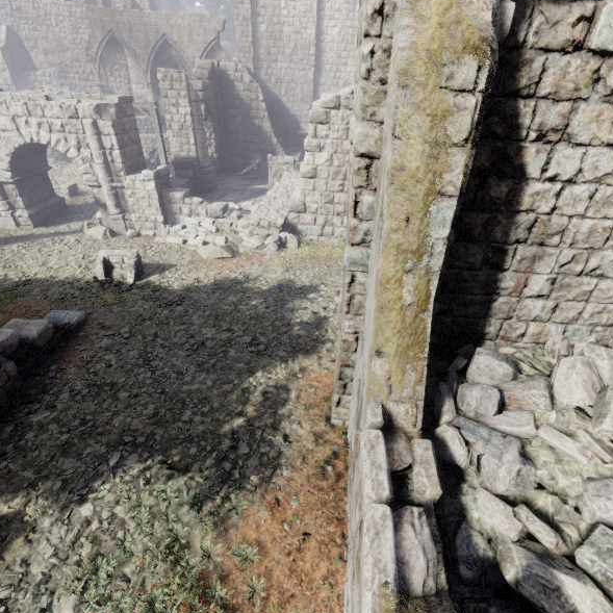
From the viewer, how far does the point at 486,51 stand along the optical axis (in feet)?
8.04

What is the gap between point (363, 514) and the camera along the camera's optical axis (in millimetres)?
2797

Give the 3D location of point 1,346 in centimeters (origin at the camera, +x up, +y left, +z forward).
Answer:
(-75, 584, 659)

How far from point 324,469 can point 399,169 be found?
4776 millimetres

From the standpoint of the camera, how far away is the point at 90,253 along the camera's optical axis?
12907mm

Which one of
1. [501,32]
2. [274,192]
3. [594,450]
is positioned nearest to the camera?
[501,32]

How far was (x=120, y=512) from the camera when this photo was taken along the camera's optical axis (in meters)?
5.03

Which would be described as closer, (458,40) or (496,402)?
(458,40)

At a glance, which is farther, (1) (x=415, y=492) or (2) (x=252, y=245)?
(2) (x=252, y=245)

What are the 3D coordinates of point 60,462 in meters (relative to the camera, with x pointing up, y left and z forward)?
(-2.59, 4.07, 5.70)

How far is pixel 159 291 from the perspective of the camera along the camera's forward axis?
34.2 feet

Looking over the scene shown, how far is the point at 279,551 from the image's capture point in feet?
15.1

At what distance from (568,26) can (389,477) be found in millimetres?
4671

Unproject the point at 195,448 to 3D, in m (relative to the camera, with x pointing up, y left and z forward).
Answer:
(-2.45, 1.92, 5.88)

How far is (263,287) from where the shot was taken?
1075cm

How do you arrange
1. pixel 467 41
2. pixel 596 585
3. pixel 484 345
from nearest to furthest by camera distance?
pixel 467 41
pixel 596 585
pixel 484 345

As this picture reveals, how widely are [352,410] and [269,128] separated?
20.6m

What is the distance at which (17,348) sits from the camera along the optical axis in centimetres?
696

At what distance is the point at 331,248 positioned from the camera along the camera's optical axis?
45.1ft

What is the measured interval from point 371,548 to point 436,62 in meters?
3.69

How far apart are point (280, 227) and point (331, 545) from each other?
11.0m

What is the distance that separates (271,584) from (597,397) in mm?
4644

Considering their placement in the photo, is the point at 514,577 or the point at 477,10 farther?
the point at 514,577
